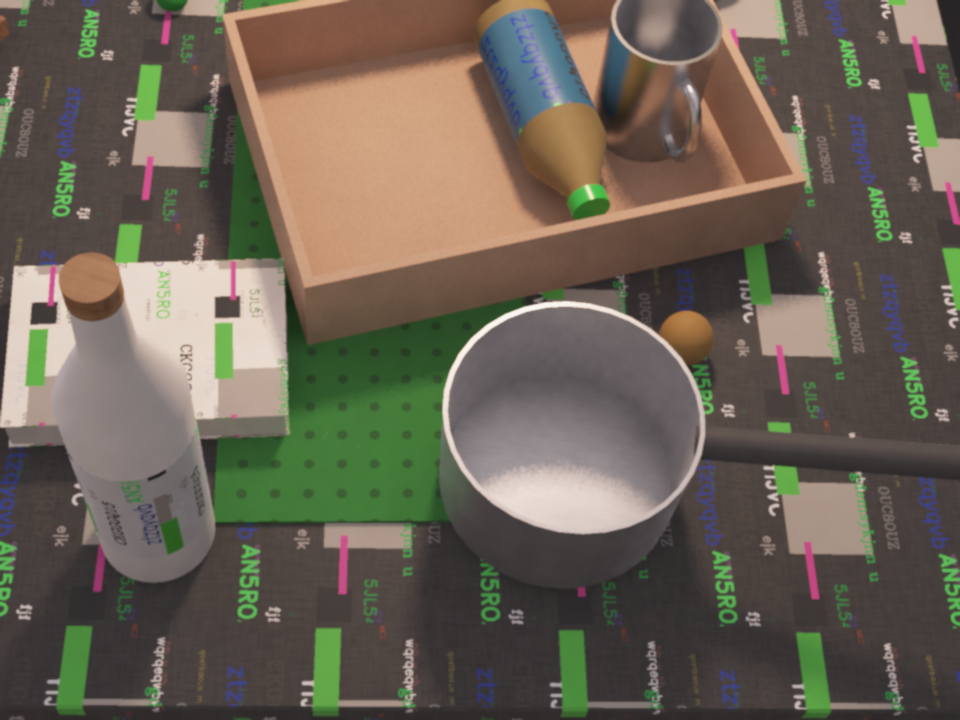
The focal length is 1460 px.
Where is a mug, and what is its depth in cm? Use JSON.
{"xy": [654, 89], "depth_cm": 109.8}
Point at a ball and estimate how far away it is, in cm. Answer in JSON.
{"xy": [688, 336], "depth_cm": 105.2}
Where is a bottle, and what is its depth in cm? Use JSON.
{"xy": [130, 431], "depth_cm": 79.7}
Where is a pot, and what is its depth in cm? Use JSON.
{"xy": [601, 444], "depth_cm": 103.6}
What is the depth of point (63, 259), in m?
1.090
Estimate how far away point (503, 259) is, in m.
1.047
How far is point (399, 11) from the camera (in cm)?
116.8
